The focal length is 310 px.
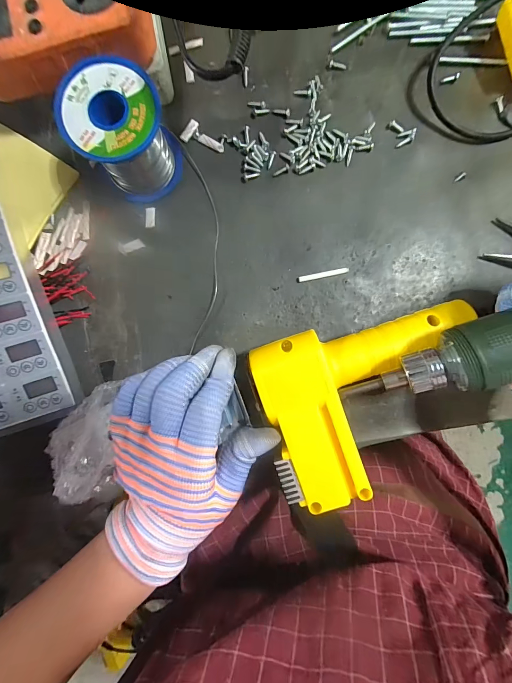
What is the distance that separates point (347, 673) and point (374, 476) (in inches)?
6.21

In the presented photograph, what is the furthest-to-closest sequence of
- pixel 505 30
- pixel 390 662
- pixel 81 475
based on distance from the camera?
pixel 505 30, pixel 81 475, pixel 390 662

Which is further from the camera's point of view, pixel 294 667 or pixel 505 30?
pixel 505 30

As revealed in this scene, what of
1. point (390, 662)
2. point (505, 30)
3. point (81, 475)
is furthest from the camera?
point (505, 30)

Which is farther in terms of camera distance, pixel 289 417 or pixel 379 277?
pixel 379 277

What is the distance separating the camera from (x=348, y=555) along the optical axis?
25.4cm

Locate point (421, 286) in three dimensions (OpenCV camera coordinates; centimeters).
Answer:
(13.5, -4.5, 25.3)

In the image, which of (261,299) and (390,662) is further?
(261,299)

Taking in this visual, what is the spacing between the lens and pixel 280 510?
28.1 cm

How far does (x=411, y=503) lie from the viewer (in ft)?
0.897

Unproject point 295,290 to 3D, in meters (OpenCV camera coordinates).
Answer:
(0.032, -0.042, 0.254)

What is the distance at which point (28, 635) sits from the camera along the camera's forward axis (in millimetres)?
194

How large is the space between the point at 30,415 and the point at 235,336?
0.596 ft

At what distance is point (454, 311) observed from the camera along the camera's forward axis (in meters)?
0.204

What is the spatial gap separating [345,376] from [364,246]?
11.5 centimetres

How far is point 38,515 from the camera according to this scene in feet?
3.852

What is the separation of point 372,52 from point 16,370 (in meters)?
0.393

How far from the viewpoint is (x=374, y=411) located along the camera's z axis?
25.1 centimetres

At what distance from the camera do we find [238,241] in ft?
0.843

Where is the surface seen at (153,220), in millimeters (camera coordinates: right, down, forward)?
(-86, -101, 259)

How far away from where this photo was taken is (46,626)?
19.4 centimetres

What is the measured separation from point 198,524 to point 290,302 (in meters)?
0.172

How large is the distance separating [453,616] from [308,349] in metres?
0.168
